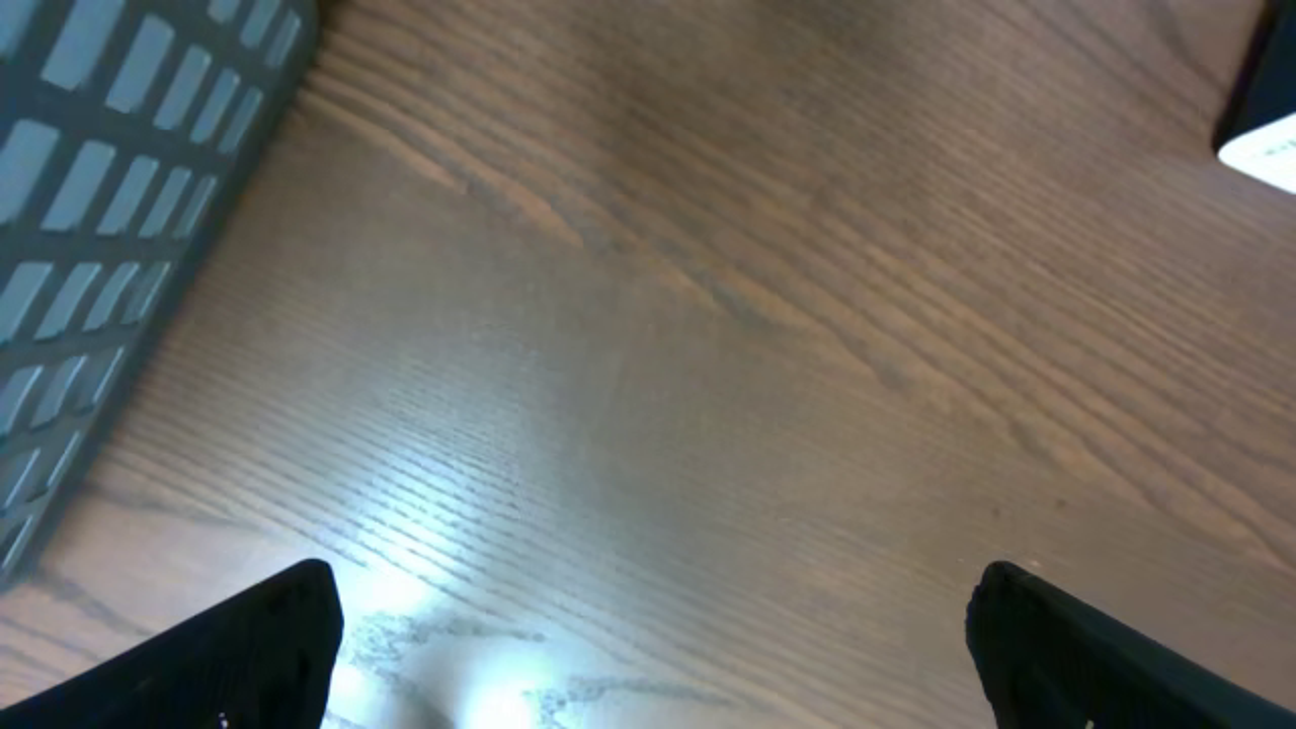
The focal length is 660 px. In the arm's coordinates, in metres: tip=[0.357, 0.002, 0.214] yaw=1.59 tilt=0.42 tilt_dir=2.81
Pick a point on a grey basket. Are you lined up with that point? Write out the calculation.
Grey basket: pixel (146, 82)
Going straight down, the gripper lands at: (580, 404)
Offset right in the image ~ -0.125 m
Offset up in the image ~ 0.105 m
Image right, in the arm's axes = (cos(yaw), sin(yaw)) = (cos(1.59), sin(1.59)) = (-0.019, 1.000)
Image up, in the arm's axes = (-sin(yaw), cos(yaw)) = (-1.000, -0.019)
Move = offset right * image right + offset up * image up = -0.125 * (-0.019, 1.000) + 0.105 * (-1.000, -0.019) = (-0.103, -0.127) m
New position = tip + move = (0.357, 0.002) + (-0.103, -0.127) = (0.254, -0.125) m
Distance to move = sqrt((-0.103)**2 + (-0.127)**2) = 0.164 m
Lined up (within 0.02 m)? 0.164 >= 0.02, so no
